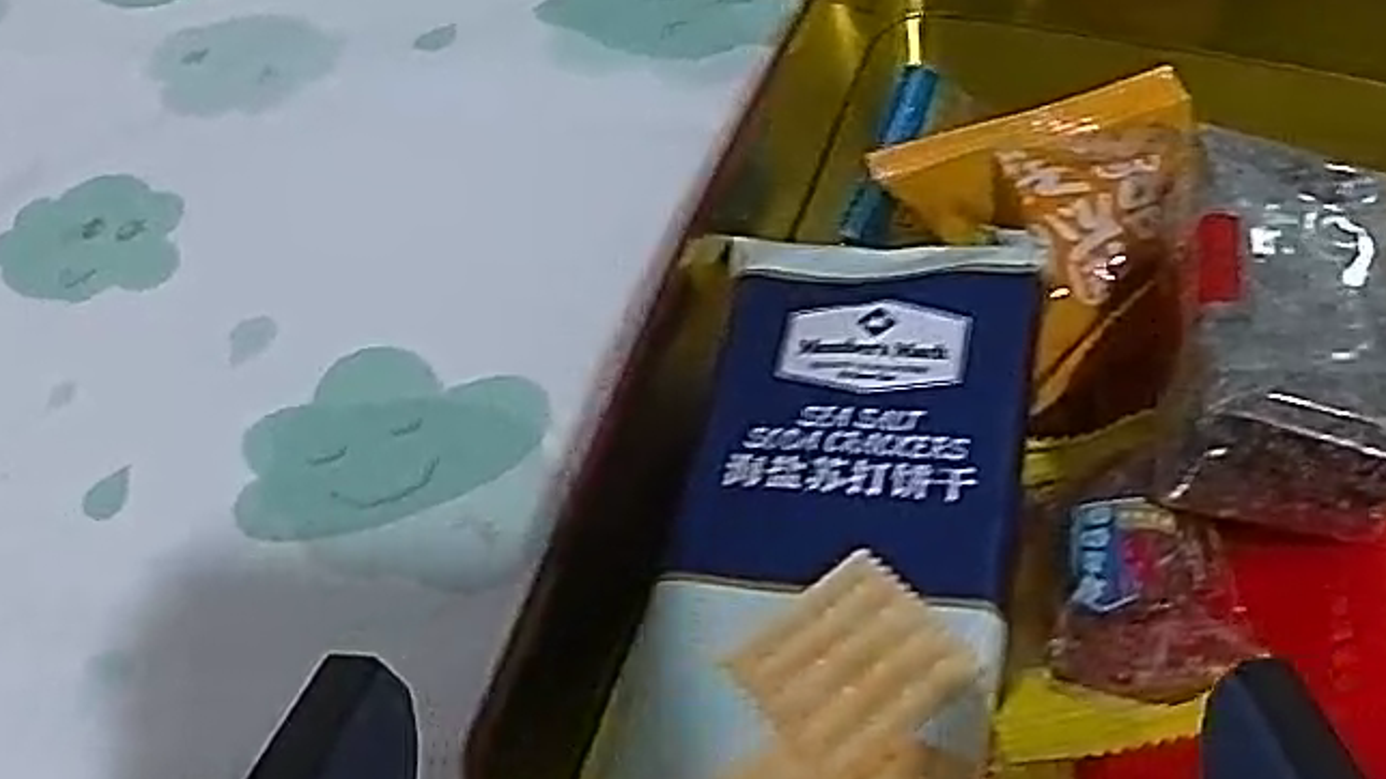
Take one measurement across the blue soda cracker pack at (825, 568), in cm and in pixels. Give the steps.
Physical size ≈ 5.0 cm
Edges: (672, 542), (1005, 599)
Size in the image = √((1005 − 672)² + (599 − 542)²) = 338 px
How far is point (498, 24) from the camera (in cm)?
34.6
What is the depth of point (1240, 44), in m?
0.302
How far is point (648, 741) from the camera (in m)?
0.179
